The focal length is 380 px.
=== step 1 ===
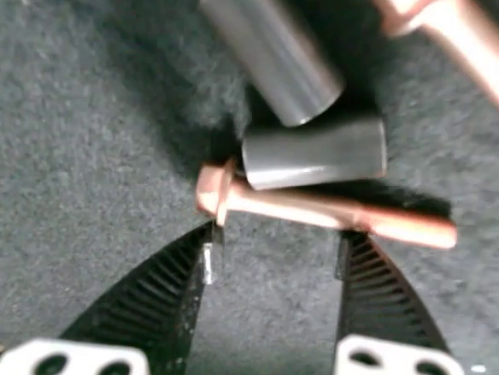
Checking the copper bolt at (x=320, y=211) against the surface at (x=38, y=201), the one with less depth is the copper bolt at (x=320, y=211).
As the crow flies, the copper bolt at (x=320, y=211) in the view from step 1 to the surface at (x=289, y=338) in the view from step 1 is 72 millimeters.
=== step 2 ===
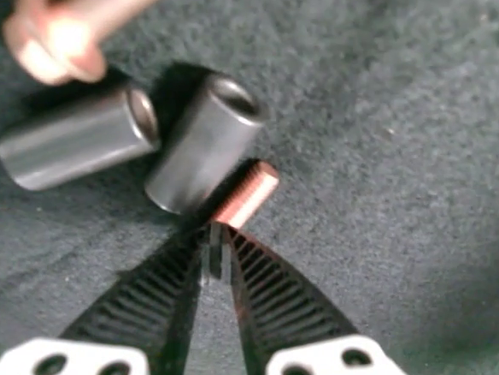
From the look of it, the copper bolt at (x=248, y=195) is 113 millimeters from the camera.
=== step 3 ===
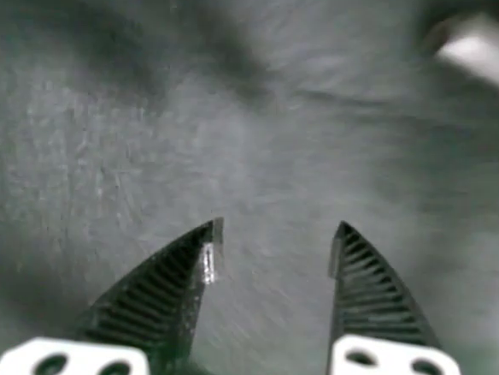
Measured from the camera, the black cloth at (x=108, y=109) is 146 millimeters away.
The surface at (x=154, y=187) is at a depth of 164 millimeters.
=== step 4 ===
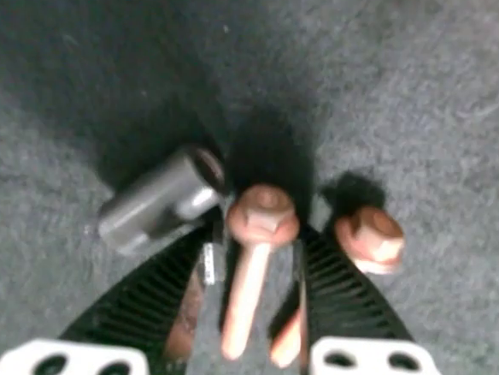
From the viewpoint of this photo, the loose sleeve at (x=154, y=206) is 111 millimeters away.
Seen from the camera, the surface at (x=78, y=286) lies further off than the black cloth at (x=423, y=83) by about 48 millimeters.
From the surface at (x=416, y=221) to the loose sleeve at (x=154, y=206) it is 78 millimeters.
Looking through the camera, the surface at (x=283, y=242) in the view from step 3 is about 177 millimeters away.
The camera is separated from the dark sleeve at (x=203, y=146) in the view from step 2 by 91 millimeters.
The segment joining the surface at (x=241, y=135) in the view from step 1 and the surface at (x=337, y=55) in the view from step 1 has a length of 34 millimeters.
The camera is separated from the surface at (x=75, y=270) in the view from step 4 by 139 millimeters.
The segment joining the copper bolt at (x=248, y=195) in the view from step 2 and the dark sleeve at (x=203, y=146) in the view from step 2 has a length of 27 millimeters.
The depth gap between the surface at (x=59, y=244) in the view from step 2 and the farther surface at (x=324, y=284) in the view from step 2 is 29 millimeters.
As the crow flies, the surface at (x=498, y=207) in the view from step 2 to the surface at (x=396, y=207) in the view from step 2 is 36 millimeters.
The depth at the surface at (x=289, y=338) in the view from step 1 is 161 millimeters.
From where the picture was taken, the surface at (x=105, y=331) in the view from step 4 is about 84 millimeters away.
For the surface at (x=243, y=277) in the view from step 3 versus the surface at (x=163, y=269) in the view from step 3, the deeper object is the surface at (x=243, y=277) in the view from step 3.
